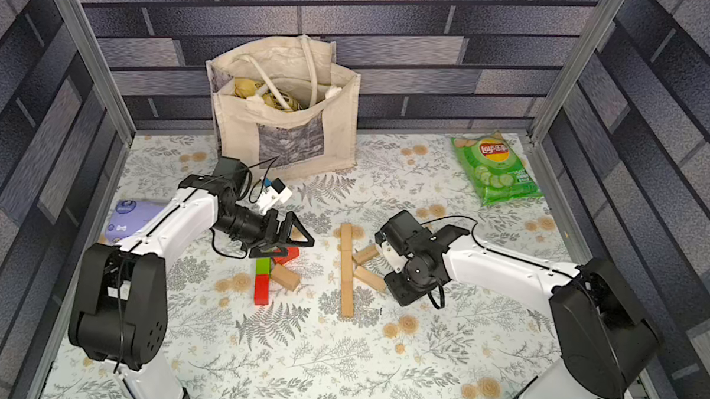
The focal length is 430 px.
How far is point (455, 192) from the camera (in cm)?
110.9
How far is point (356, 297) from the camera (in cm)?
92.6
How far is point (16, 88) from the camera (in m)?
0.80
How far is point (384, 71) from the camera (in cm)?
112.0
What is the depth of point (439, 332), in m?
0.88
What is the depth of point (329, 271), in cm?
96.3
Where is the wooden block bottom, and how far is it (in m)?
(346, 265), 0.966 m
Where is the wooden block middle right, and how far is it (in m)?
(348, 288), 0.930 m
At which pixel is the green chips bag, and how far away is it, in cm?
(491, 164), 107.9 cm
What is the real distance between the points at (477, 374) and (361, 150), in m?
0.61
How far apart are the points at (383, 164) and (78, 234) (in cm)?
78.8
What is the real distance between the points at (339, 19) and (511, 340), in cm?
79.1
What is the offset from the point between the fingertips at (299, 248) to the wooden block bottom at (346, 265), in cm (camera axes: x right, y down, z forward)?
10.2, 6.0, 12.0
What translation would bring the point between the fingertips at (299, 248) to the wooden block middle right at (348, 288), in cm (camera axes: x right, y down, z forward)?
10.3, 10.1, 8.4
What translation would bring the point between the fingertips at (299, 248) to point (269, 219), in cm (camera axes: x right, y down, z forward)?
-5.3, -6.5, -6.9
